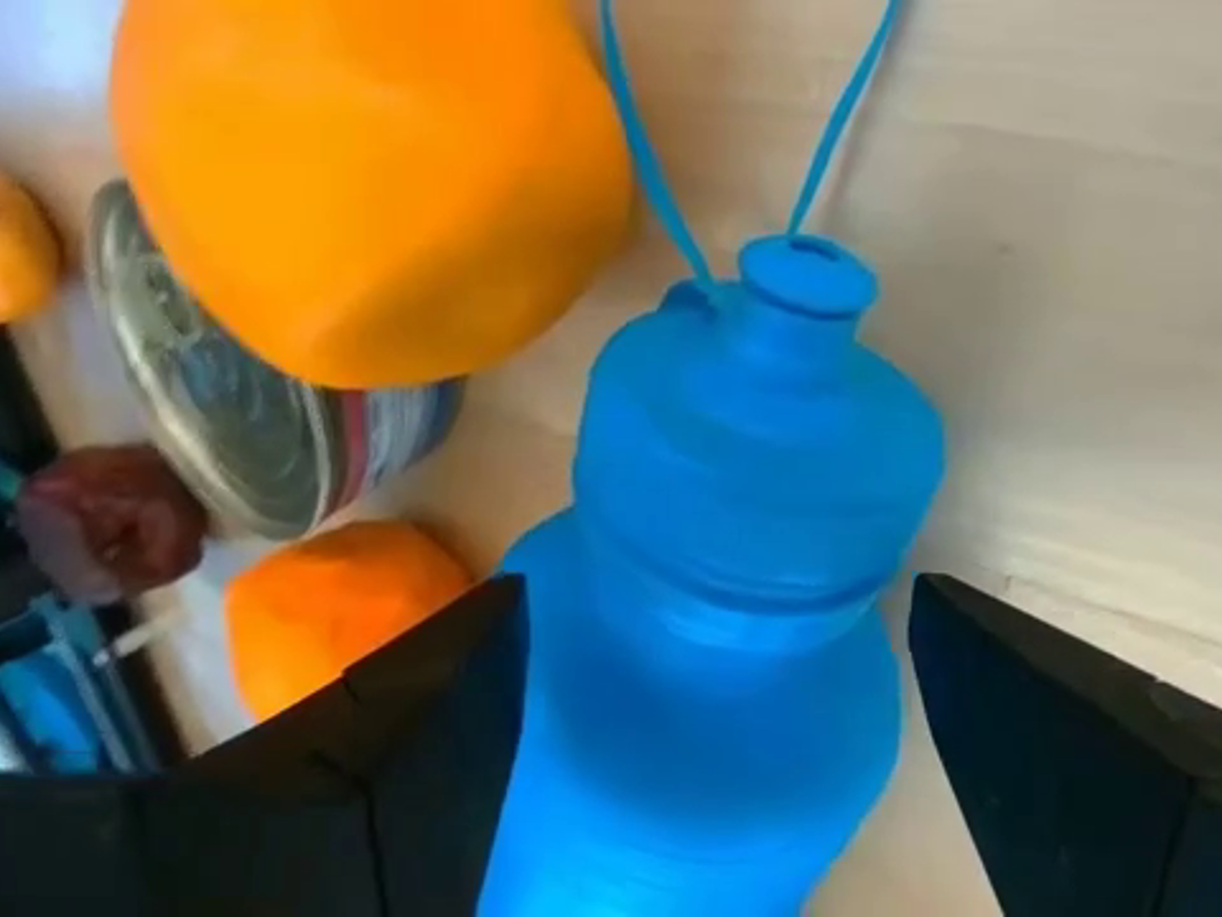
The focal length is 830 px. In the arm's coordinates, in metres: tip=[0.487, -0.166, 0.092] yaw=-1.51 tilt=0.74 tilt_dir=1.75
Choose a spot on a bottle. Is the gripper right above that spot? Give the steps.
Bottle: pixel (709, 742)
Spot straight below the gripper: (710, 608)
Error right in the picture ≈ 0.007 m
Error up in the picture ≈ -0.013 m
Picture right, in the arm's axes = (cos(yaw), sin(yaw)) = (cos(-1.51), sin(-1.51)) = (0.061, -0.998)
Picture up, in the arm's axes = (-sin(yaw), cos(yaw)) = (0.998, 0.061)
Move = error right × picture right + error up × picture up = 0.007 × (0.061, -0.998) + (-0.013) × (0.998, 0.061) = (-0.013, -0.008) m
Target = tip + move = (0.487, -0.166) + (-0.013, -0.008) = (0.474, -0.174) m
Length of the move = √((-0.013)² + (-0.008)²) = 0.015 m
Lined up (within 0.02 m)? 0.015 < 0.02, so yes
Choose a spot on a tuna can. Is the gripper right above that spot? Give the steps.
Tuna can: pixel (278, 444)
Spot straight below the gripper: (710, 608)
Error right in the picture ≈ -0.111 m
Error up in the picture ≈ -0.005 m (as if seen from straight overhead; perspective puts the point's pixel above the landing spot)
Picture right, in the arm's axes = (cos(yaw), sin(yaw)) = (cos(-1.51), sin(-1.51)) = (0.061, -0.998)
Picture up, in the arm's axes = (-sin(yaw), cos(yaw)) = (0.998, 0.061)
Move = error right × picture right + error up × picture up = -0.111 × (0.061, -0.998) + (-0.005) × (0.998, 0.061) = (-0.012, 0.110) m
Target = tip + move = (0.487, -0.166) + (-0.012, 0.110) = (0.475, -0.056) m
Length of the move = √((-0.012)² + 0.110²) = 0.111 m
Lined up (within 0.02 m)? 0.111 ≥ 0.02, so no
